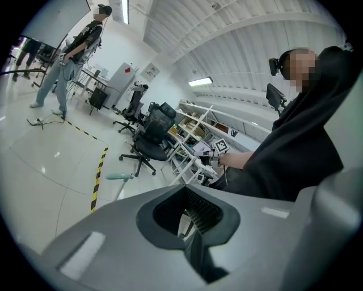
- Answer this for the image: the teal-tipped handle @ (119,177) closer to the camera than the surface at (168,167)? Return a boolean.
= true
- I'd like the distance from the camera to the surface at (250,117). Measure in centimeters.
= 205.2
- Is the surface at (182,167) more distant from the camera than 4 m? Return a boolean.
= false
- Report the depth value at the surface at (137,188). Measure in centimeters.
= 100.0
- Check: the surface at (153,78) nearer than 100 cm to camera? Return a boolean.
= false
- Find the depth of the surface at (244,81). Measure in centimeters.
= 163.1
